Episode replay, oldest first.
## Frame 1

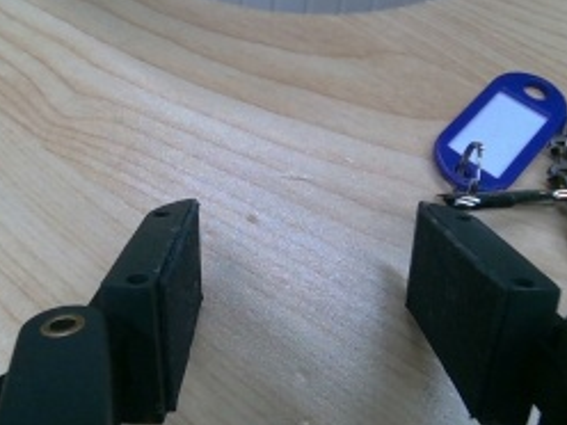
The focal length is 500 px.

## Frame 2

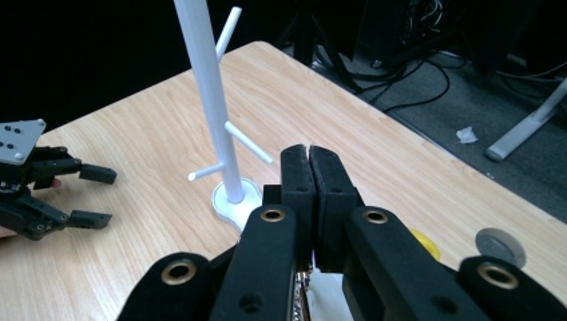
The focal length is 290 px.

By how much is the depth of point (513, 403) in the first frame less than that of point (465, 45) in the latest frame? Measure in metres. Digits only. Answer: 1.52
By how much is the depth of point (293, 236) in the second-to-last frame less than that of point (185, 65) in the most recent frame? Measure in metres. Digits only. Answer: 1.14
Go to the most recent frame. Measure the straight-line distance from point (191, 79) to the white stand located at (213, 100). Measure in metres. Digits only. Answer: 0.34
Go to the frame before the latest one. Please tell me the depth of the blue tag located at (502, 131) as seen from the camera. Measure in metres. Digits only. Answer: 0.13
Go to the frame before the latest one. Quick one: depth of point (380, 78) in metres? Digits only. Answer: 0.14
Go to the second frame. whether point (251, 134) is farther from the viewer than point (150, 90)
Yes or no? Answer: No
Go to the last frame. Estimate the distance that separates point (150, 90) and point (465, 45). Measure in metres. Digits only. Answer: 1.72
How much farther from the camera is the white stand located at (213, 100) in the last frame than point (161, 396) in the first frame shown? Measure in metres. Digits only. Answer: 0.16
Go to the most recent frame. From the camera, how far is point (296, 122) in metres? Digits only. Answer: 0.46
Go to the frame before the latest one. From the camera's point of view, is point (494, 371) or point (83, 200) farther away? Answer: point (83, 200)
